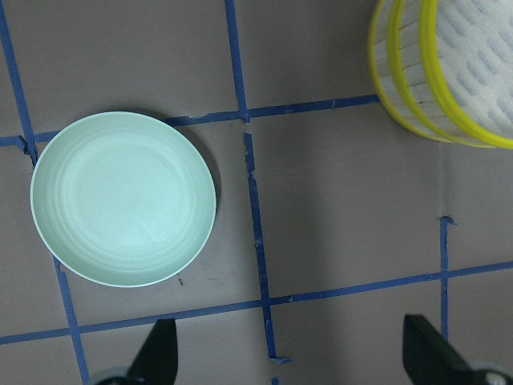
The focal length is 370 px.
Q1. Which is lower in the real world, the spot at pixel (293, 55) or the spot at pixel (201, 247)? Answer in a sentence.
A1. Of the spot at pixel (293, 55) and the spot at pixel (201, 247), the spot at pixel (293, 55) is lower.

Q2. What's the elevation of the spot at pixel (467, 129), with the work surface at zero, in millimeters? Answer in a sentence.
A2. The spot at pixel (467, 129) is 121 mm above the work surface.

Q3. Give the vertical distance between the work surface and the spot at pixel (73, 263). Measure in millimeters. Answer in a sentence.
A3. Measured up from the work surface, the spot at pixel (73, 263) is at 18 mm.

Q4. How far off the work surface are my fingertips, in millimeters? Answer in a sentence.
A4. The tool tip's height over the work surface is 301 mm.

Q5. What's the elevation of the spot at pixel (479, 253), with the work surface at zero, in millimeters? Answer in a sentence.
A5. Measured up from the work surface, the spot at pixel (479, 253) is at 0 mm.

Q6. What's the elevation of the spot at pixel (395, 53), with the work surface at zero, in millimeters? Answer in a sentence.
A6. Relative to the work surface, the height of the spot at pixel (395, 53) is 75 mm.

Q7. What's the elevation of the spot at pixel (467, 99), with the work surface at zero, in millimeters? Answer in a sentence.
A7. The spot at pixel (467, 99) is 87 mm above the work surface.

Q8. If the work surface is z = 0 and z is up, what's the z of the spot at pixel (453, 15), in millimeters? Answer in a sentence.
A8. Relative to the work surface, the height of the spot at pixel (453, 15) is 89 mm.

